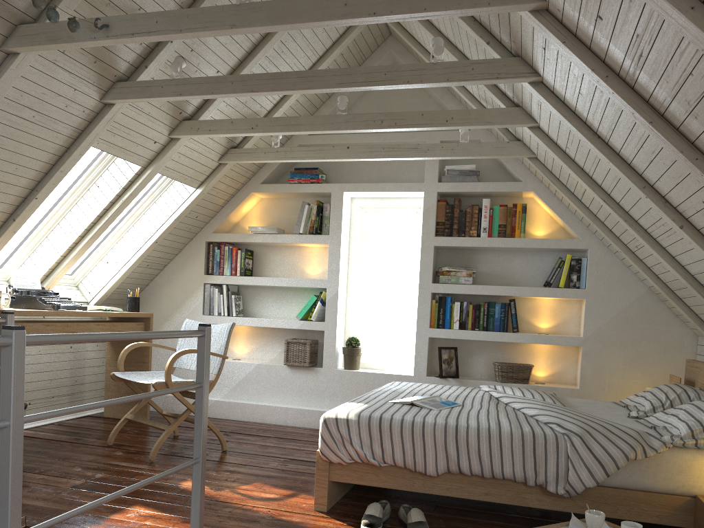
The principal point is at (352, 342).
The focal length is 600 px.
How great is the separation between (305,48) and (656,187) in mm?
2415

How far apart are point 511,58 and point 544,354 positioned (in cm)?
235

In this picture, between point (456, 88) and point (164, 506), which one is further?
point (456, 88)

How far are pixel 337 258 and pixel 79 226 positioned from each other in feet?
5.77

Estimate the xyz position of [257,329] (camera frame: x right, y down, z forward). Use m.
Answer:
(-0.77, -0.11, 4.93)

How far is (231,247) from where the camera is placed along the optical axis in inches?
188

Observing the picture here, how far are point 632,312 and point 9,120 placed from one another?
3710 millimetres

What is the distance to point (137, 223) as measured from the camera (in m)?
4.42

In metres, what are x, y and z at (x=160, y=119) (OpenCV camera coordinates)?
(-1.09, -1.27, 3.43)

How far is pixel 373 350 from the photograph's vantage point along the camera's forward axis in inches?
191

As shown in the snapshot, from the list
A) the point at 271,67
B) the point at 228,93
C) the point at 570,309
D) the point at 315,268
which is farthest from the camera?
the point at 315,268

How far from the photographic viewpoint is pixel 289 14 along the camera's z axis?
2.10 metres

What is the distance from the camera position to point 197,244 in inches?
190

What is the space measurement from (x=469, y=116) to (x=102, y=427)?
3110 mm

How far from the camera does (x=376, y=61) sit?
14.4 ft

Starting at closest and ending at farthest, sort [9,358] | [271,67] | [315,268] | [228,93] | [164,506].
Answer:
[9,358] → [164,506] → [228,93] → [271,67] → [315,268]

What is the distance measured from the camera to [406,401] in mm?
2889

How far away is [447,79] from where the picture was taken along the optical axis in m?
2.55

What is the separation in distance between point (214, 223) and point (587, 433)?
11.2 ft

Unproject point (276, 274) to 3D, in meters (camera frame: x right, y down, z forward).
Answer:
(-0.61, -0.55, 4.87)

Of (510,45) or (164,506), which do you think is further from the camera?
(164,506)

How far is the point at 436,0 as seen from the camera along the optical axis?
6.42 feet

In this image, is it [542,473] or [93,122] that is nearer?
[542,473]
